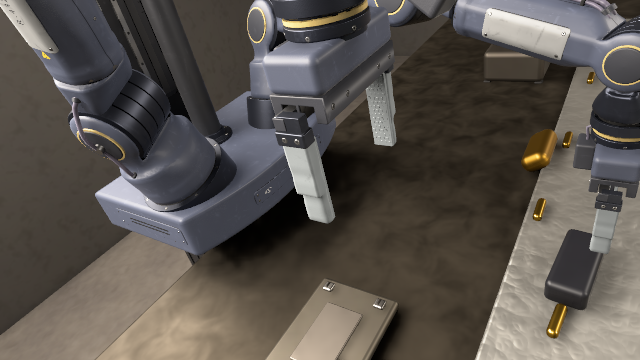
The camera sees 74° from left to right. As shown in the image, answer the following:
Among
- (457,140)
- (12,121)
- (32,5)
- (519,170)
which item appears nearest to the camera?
(32,5)

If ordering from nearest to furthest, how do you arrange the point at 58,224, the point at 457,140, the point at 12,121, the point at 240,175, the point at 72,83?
the point at 72,83 → the point at 240,175 → the point at 457,140 → the point at 12,121 → the point at 58,224

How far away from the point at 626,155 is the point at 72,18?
629mm

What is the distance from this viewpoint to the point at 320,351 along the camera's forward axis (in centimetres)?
55.4

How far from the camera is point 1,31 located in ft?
5.408

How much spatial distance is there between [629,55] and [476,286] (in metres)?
0.351

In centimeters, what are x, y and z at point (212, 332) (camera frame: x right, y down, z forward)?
(-16.6, 23.6, 65.1)

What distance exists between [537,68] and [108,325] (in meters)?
1.784

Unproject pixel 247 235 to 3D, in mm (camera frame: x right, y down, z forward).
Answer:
(-143, 110, 832)

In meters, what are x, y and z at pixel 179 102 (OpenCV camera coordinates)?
(-0.303, -0.167, 0.908)

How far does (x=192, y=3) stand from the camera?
7.699ft

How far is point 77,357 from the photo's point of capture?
1.612 metres

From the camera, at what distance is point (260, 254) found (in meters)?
0.777

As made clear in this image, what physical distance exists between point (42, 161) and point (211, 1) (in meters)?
1.275

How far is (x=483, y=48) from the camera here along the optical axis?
1.380 metres

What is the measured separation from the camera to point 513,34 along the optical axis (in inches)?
19.93

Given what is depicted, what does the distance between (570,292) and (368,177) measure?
45.9cm

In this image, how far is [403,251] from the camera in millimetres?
707

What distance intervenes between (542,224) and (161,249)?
1812 millimetres

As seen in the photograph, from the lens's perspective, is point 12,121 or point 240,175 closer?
point 240,175

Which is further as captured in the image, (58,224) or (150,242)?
(150,242)

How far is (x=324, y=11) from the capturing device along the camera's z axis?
0.269 m
